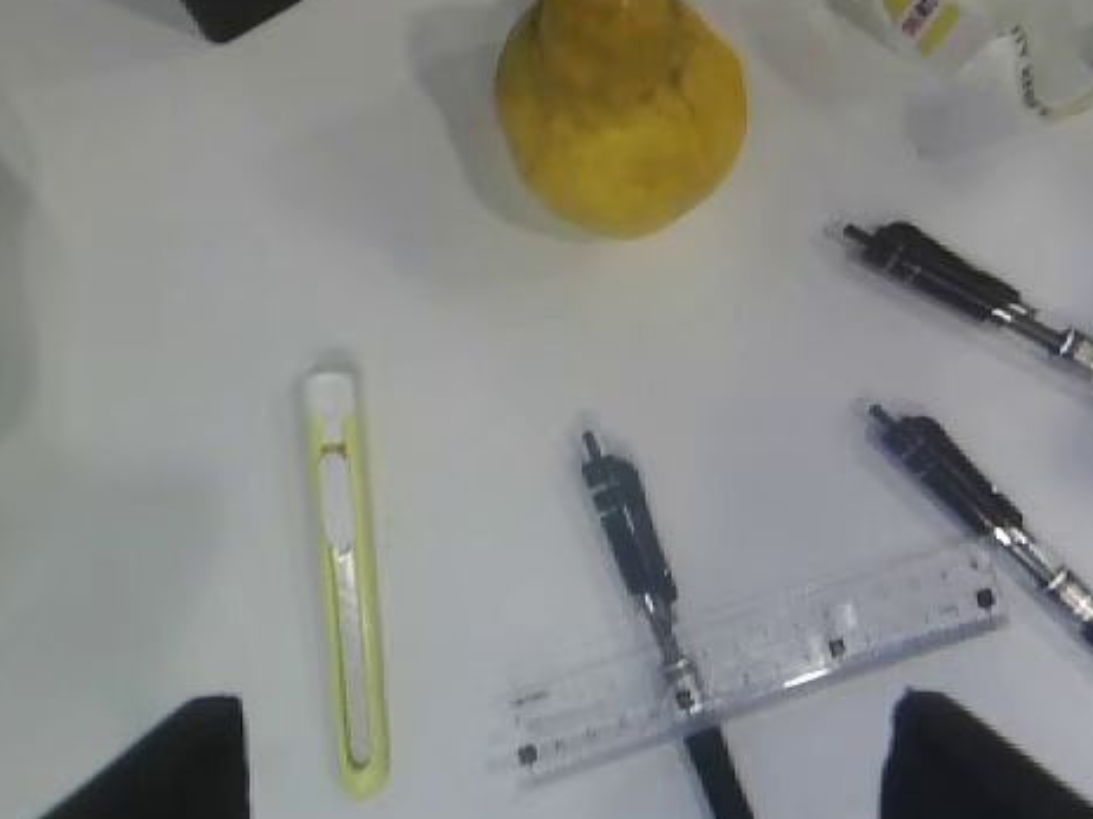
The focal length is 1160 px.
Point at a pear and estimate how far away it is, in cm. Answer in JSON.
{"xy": [620, 92], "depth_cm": 29.9}
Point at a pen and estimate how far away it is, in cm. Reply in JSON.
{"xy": [917, 441], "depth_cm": 35.6}
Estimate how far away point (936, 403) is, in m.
0.364
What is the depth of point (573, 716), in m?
0.359
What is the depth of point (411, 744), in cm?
35.8
